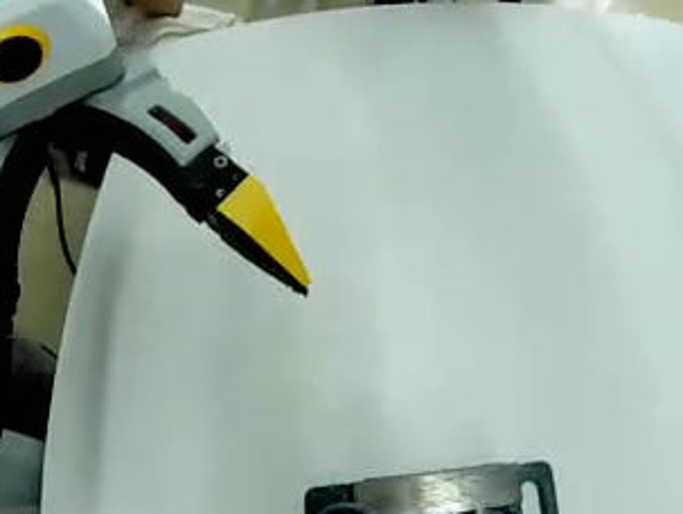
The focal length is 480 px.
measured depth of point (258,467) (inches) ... 10.0
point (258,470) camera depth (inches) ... 10.0
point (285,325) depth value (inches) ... 11.9
